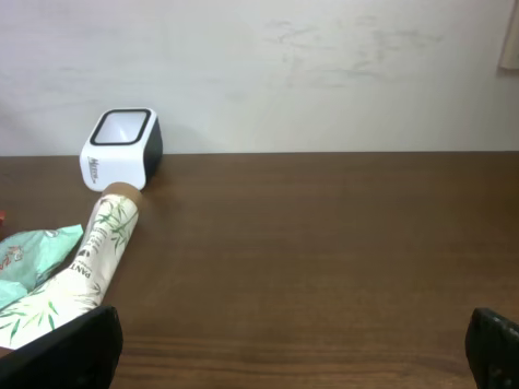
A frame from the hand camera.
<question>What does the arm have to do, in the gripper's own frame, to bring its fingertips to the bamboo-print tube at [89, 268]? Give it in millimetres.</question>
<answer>left 181, then down 117, then forward 184</answer>
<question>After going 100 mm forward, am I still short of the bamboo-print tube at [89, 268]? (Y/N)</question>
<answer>Y.</answer>
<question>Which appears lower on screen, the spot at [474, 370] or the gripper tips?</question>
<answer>The spot at [474, 370].</answer>
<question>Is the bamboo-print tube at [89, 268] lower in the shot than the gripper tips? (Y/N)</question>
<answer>N.</answer>
